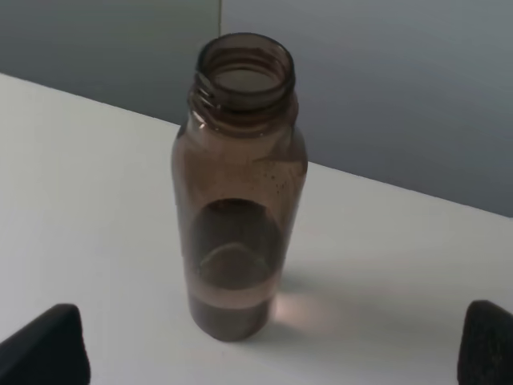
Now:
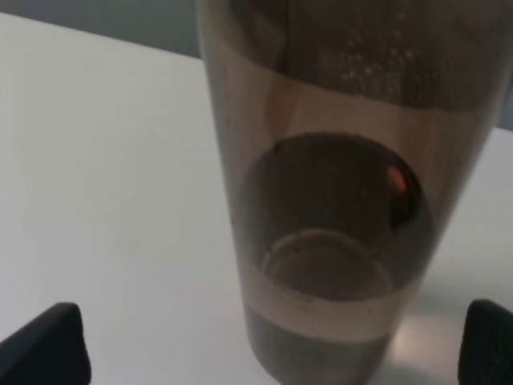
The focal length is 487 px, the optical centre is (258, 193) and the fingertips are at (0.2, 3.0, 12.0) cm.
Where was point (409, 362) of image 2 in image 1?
[283, 320]
